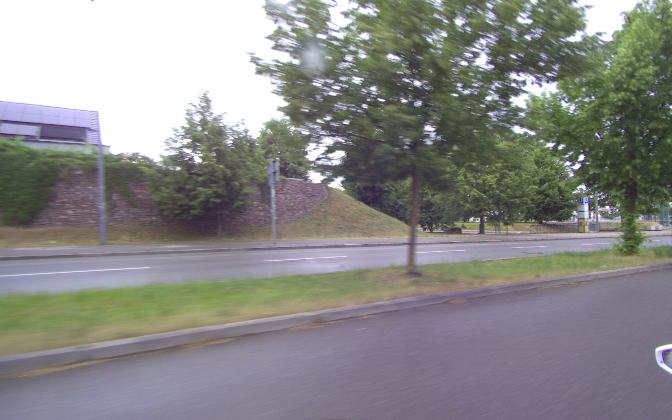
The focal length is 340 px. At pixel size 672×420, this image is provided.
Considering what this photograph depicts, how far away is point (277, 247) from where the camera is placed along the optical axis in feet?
45.6

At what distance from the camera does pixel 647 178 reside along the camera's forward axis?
11.6 meters

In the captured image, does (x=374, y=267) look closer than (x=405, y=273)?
No

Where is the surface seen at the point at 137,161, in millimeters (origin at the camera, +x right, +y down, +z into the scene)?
(-10018, -2453, 17176)

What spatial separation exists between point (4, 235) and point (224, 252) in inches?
381

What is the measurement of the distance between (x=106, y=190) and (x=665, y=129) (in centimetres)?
2224

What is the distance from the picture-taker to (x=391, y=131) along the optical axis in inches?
217

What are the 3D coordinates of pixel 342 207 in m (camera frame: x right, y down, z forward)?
(0.28, -0.35, 23.50)

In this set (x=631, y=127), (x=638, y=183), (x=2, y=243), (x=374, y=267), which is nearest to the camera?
(x=374, y=267)

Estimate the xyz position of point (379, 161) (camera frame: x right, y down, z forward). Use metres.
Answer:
(0.75, -0.90, 6.29)

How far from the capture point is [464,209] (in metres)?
27.0

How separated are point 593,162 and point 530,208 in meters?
29.1

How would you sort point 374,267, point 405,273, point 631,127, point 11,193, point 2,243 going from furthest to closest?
1. point 11,193
2. point 2,243
3. point 631,127
4. point 374,267
5. point 405,273

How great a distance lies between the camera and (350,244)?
15.8 m

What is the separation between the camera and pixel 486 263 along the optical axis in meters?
9.39

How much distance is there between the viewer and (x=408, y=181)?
7.33 meters

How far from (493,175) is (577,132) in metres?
13.6

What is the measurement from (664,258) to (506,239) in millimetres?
9386

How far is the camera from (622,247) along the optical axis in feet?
40.2

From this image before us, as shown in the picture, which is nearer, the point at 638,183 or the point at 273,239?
the point at 638,183

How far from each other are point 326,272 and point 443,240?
42.0ft

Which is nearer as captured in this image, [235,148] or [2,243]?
[2,243]

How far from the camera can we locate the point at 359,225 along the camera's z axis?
2252cm
